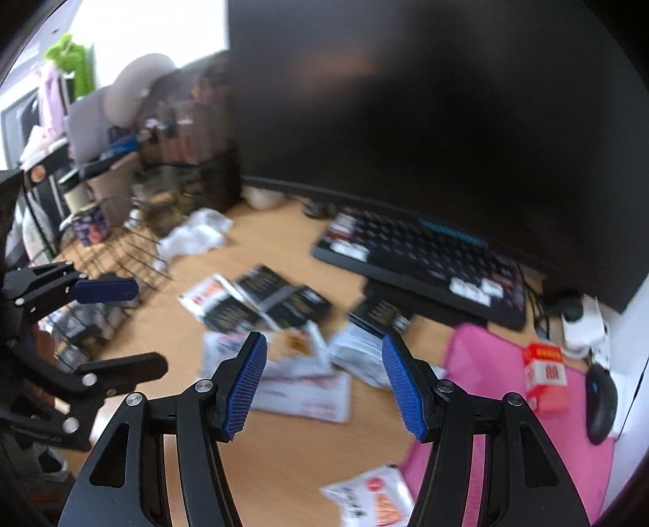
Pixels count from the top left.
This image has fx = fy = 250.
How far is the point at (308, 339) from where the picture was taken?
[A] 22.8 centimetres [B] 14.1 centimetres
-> [A]
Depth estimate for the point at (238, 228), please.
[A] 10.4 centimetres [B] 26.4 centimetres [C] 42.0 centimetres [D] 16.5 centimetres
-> [C]
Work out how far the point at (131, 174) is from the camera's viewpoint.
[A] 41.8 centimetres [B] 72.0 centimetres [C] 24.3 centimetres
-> [A]
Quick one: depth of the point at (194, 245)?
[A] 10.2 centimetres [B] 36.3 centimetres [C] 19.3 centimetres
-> [B]
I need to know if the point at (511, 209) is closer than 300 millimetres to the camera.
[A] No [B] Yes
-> [B]
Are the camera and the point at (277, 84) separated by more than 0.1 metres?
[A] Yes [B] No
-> [A]
